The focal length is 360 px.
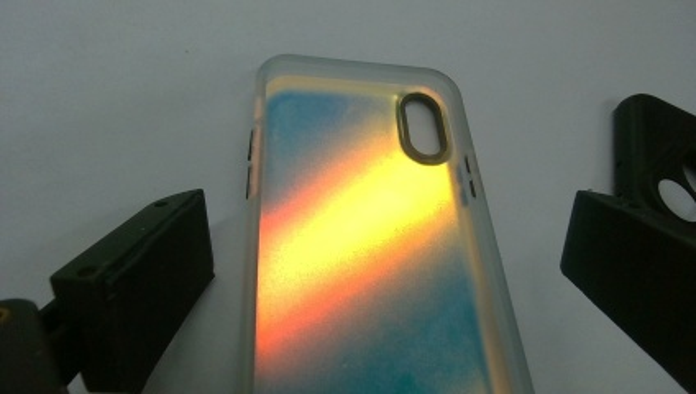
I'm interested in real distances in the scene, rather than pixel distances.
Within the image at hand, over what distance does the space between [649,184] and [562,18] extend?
0.371 ft

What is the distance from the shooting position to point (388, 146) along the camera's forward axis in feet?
0.426

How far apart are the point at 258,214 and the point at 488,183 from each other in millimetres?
84

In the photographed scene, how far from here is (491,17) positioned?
18.2cm

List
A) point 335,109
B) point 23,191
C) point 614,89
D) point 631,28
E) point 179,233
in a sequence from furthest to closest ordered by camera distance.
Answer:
point 631,28 → point 614,89 → point 335,109 → point 23,191 → point 179,233

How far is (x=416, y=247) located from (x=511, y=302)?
0.114 feet

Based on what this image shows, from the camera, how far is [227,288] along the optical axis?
0.097 m

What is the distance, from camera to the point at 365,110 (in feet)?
0.446

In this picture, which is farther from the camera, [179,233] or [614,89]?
[614,89]

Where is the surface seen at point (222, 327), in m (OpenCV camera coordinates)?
(-0.033, 0.034, 0.093)

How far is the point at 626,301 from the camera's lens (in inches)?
3.02

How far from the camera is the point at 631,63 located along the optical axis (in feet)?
0.622

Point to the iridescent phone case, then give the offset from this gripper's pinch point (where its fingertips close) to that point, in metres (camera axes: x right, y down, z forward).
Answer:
(370, 247), offset (-0.003, 0.014, -0.001)

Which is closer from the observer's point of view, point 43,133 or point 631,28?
point 43,133

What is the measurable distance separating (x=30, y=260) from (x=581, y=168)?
188 millimetres

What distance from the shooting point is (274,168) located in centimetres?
11.7

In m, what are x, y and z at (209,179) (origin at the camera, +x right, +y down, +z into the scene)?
(-0.043, -0.005, 0.110)

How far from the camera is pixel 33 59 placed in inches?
4.58
